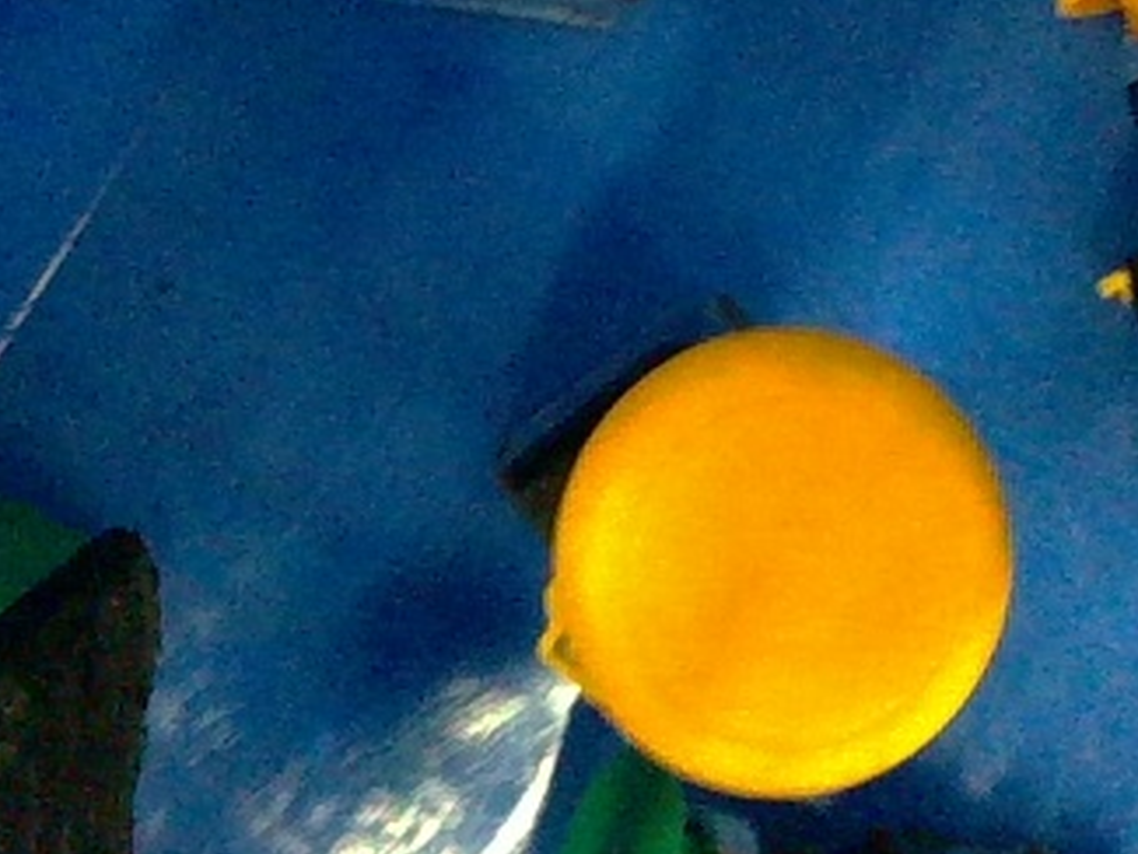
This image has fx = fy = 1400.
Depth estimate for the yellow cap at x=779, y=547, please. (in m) 0.111 m
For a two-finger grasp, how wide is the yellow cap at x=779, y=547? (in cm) 3.6 cm
